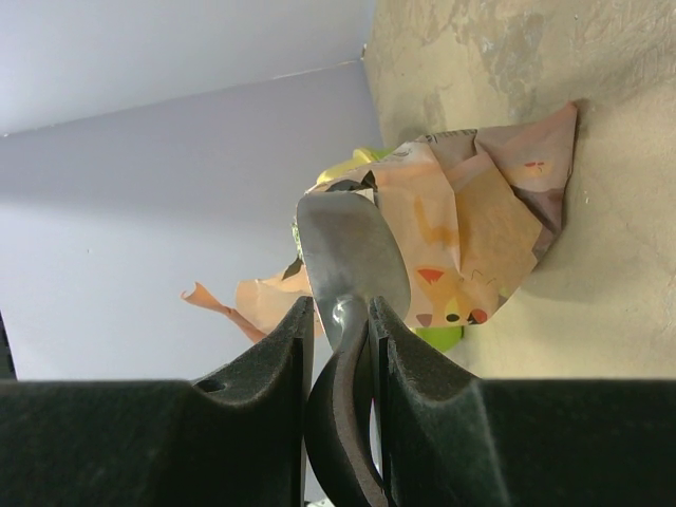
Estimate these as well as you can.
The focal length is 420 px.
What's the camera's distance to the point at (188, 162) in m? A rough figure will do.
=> roughly 0.93 m
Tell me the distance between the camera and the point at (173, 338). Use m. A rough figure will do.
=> roughly 0.94 m
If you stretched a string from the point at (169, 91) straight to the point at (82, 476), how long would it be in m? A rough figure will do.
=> roughly 1.01 m
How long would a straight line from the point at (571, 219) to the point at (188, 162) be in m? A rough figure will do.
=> roughly 0.84 m
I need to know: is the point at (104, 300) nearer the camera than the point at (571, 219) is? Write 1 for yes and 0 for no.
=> 0
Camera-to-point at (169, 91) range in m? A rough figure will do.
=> roughly 0.89 m
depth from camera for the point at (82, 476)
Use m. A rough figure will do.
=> roughly 0.03 m
